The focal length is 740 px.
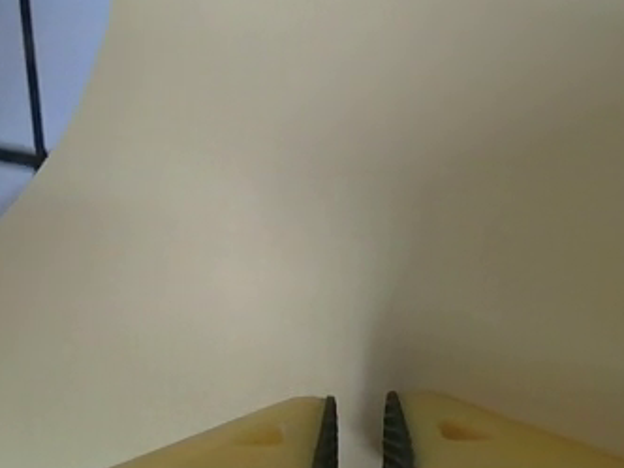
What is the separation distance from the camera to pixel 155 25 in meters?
0.111

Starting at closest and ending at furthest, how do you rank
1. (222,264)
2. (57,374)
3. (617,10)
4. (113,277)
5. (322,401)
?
(617,10)
(322,401)
(222,264)
(113,277)
(57,374)

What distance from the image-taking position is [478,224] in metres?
0.081

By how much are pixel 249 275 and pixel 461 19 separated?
0.162 ft

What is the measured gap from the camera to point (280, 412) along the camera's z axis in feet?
0.281

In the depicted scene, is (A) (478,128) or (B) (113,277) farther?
(B) (113,277)

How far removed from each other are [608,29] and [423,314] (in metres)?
0.039

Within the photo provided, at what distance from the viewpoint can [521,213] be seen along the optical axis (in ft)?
0.255

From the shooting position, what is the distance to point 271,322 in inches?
4.24

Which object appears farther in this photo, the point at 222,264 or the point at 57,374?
the point at 57,374

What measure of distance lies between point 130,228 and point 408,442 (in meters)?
0.067

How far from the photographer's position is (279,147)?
3.90 inches

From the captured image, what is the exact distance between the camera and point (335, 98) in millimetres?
91

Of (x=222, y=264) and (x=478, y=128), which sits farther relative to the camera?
(x=222, y=264)

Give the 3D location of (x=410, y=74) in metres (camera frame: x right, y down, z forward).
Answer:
(0.011, -0.018, 0.083)

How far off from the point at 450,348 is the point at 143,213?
2.30 inches

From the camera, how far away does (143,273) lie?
12.7 cm

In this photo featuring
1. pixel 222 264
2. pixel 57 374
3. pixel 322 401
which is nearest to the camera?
pixel 322 401

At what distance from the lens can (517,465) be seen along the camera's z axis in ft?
0.235

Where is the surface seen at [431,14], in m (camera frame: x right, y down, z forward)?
(0.013, -0.024, 0.079)

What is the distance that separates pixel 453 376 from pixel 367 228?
20 mm

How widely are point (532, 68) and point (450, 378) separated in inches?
1.48

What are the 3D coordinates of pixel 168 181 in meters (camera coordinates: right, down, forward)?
(-0.022, -0.008, 0.117)
